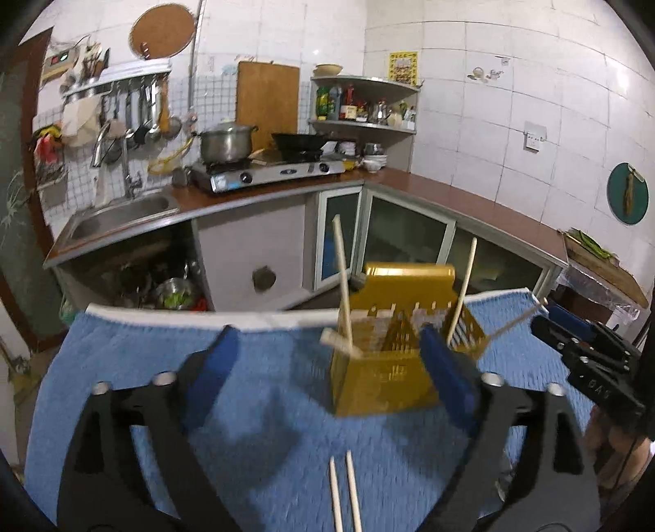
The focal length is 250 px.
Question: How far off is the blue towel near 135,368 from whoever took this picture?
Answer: 26.4 centimetres

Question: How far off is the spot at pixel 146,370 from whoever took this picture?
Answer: 26.8 centimetres

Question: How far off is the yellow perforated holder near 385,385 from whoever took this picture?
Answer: 22.6 centimetres

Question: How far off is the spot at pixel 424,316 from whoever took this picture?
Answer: 28.4 centimetres

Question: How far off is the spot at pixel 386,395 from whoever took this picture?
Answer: 23.8 centimetres

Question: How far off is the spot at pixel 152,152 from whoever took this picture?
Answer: 97.3 centimetres

